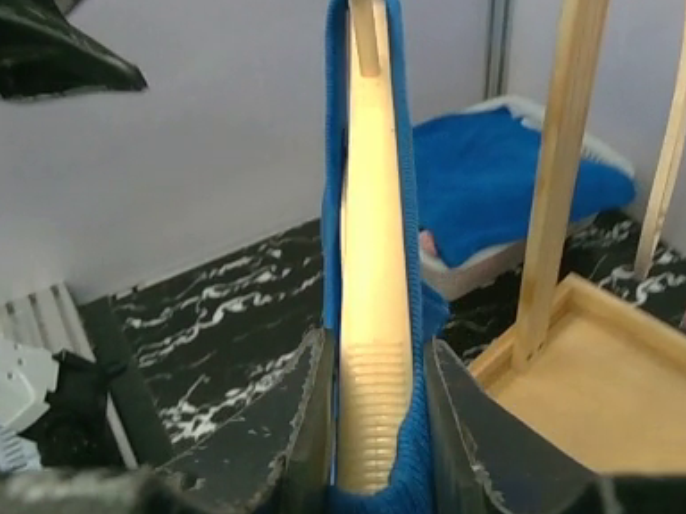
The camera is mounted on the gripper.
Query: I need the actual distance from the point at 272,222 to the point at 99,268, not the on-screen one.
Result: 25.1 centimetres
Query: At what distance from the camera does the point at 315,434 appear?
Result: 9.1 centimetres
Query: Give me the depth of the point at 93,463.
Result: 71.4 centimetres
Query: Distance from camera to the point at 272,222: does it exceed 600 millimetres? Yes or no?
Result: yes
